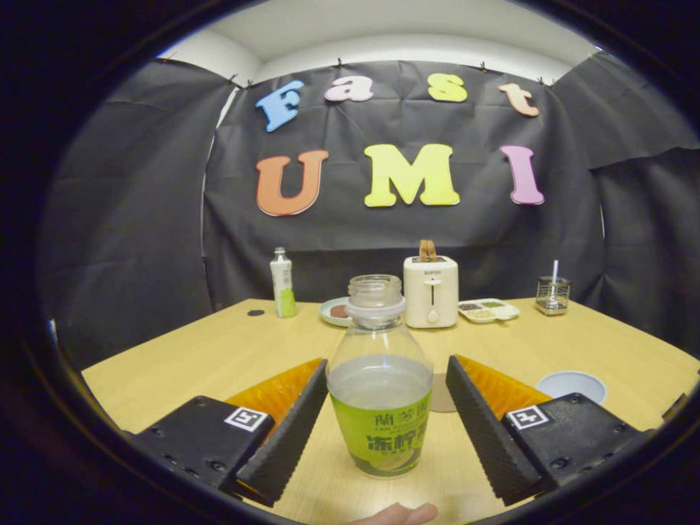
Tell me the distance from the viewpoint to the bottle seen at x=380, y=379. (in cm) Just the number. 10
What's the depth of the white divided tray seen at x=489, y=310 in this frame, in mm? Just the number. 519
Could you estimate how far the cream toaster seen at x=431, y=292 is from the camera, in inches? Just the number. 19
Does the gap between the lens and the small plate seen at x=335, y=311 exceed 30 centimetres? Yes
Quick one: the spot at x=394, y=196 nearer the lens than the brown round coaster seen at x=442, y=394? No
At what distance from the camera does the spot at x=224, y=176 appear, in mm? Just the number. 895
